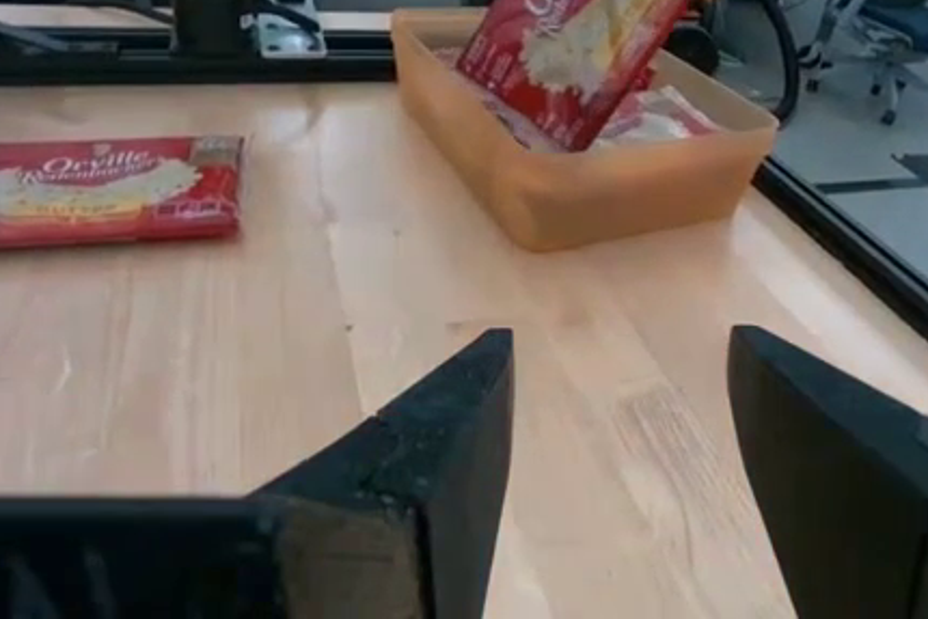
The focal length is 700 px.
**Question:** how far forward must the claw go to be level with the red paper popcorn packet located at (26, 195)
In centimeters, please.
**Answer:** 24.5 cm

**Question:** Verify: TCP axis passes within 2 cm of the shallow rectangular orange plastic bin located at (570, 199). True or false?
**Answer:** False

**Question:** Range to the shallow rectangular orange plastic bin? In centimeters, please.
**Answer:** 38.2 cm

**Question:** Does aligning the hand with the red paper popcorn packet located at (26, 195) involve moving right? True or false?
**Answer:** False

